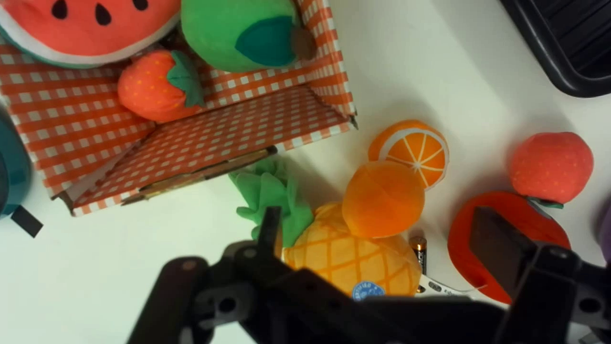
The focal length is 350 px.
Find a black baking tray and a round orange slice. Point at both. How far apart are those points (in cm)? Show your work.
Black baking tray: pixel (563, 25), depth ≈ 25.8 cm
Round orange slice: pixel (410, 144), depth ≈ 23.9 cm
Offset across the image ≈ 14.7 cm
Depth offset = 25.8 - 23.9 = 1.9 cm
Distance = √(offset across the image² + depth offset²) = √(14.7² + 1.9²) = 14.8 cm
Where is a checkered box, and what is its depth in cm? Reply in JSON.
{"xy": [113, 158], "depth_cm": 23.8}
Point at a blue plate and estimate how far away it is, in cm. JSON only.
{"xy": [15, 176], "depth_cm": 27.7}
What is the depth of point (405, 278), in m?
0.235
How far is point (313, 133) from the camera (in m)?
0.187
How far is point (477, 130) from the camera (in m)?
0.280
